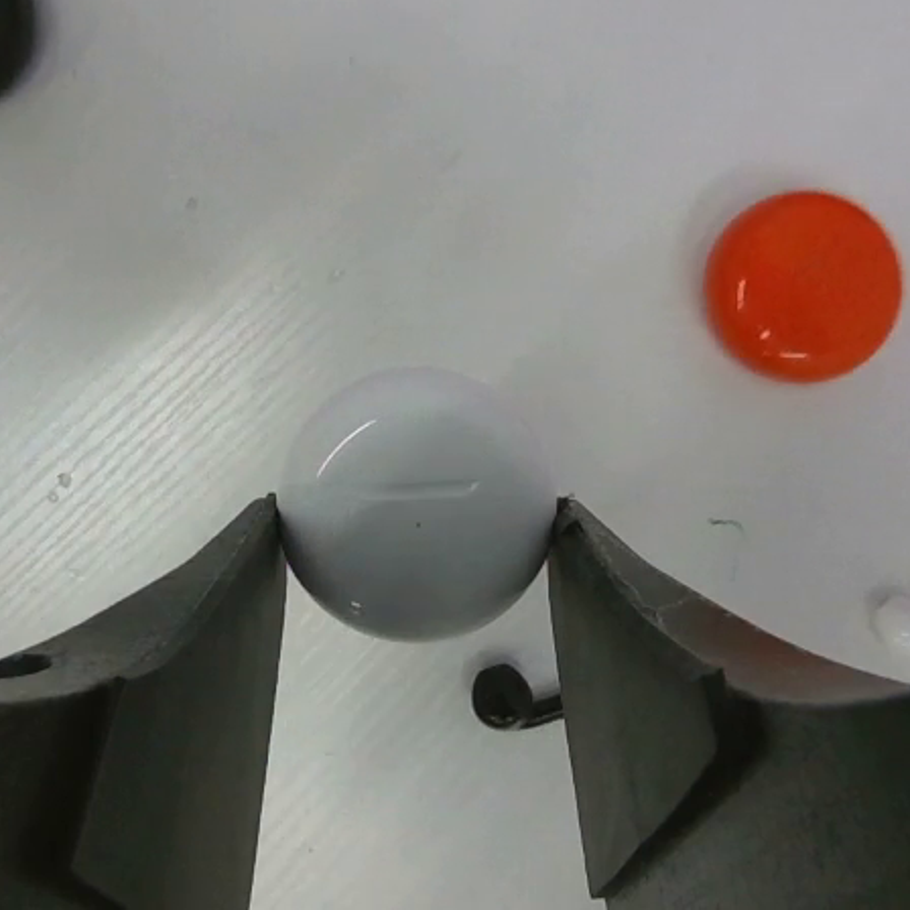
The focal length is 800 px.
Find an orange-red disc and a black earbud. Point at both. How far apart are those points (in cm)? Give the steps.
Orange-red disc: pixel (803, 271), depth ≈ 19.2 cm
Black earbud: pixel (504, 705), depth ≈ 19.9 cm
Gap in the image plane ≈ 13.0 cm
Depth gap = 19.9 − 19.2 = 0.7 cm
Total distance = √(gap in the image plane² + depth gap²) = √(13.0² + 0.7²) = 13.0 cm
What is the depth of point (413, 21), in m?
0.211
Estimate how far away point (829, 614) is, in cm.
21.0
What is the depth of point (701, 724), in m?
0.063
